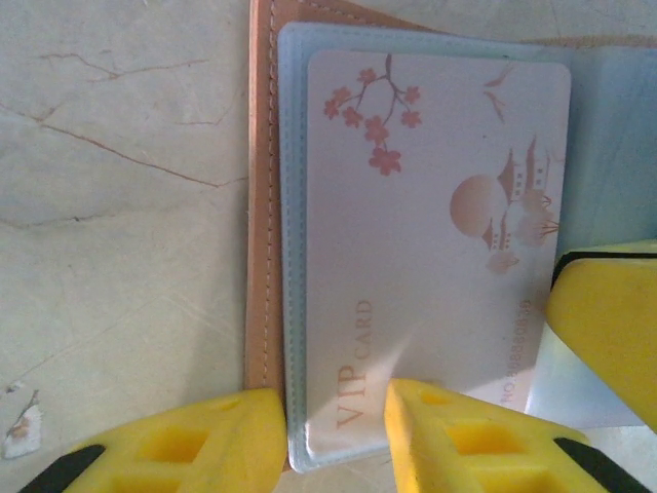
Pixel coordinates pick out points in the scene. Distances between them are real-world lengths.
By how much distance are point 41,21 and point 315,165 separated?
50mm

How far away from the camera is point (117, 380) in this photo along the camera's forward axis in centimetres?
7.5

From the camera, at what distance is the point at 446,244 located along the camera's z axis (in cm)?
8.5

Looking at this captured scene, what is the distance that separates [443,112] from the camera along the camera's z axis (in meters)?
0.078

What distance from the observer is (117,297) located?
7.4cm

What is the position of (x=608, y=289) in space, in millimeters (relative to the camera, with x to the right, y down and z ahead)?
(54, 8, 75)

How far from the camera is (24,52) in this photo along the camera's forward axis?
0.063 meters

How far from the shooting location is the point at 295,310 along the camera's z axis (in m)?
0.081

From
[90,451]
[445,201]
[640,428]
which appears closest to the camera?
[90,451]

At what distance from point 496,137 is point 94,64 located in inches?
3.00

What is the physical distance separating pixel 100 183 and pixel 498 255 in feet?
0.266

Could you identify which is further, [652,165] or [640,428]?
[640,428]

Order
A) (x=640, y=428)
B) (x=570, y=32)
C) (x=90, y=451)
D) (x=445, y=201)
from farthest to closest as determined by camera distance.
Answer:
(x=640, y=428)
(x=570, y=32)
(x=445, y=201)
(x=90, y=451)

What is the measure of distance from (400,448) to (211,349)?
4.3 cm

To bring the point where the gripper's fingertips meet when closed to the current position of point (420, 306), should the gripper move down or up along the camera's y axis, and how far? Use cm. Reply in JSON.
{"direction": "up", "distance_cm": 2.3}

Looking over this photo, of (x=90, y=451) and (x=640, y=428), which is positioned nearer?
(x=90, y=451)

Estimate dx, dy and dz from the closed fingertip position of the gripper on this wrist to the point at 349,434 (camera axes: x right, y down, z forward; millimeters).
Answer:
(5, 7, -2)

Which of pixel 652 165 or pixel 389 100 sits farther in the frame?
pixel 652 165

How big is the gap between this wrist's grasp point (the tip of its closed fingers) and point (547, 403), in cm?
5.9

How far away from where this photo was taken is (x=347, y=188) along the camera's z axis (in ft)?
0.253

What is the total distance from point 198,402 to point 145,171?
1.86 inches

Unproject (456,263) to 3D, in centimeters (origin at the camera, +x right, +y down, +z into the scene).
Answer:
(2.9, 0.3, 8.6)

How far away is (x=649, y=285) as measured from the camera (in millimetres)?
68

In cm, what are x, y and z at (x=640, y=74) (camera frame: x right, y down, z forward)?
(7.3, -4.0, 9.2)

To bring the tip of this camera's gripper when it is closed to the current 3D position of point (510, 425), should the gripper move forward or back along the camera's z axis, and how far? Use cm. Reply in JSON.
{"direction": "back", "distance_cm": 2.5}

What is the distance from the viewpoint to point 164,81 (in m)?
0.073
